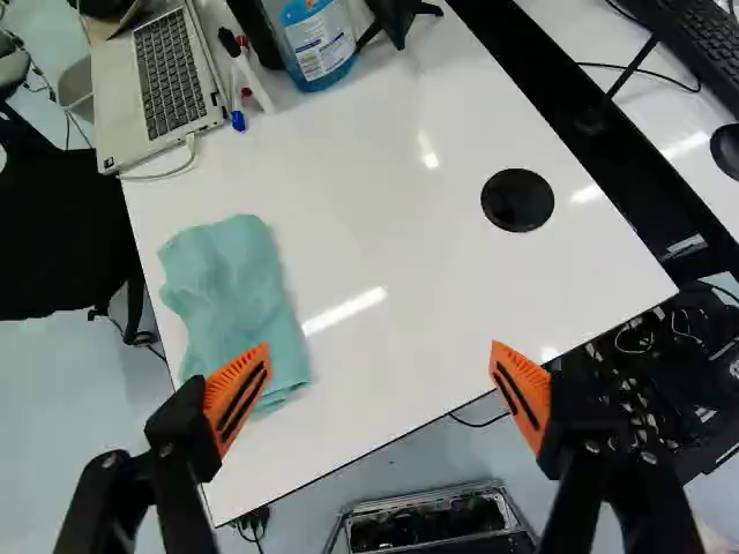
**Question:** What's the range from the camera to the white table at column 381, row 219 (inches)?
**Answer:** 14.2 inches

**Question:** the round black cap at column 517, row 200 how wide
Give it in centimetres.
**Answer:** 8.8 centimetres

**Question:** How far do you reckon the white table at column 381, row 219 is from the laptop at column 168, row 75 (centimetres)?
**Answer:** 45.3 centimetres

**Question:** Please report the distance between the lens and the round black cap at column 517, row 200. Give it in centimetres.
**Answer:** 34.5 centimetres

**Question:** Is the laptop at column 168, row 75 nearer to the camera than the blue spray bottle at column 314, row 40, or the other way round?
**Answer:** the blue spray bottle

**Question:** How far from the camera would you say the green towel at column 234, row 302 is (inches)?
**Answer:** 12.6 inches

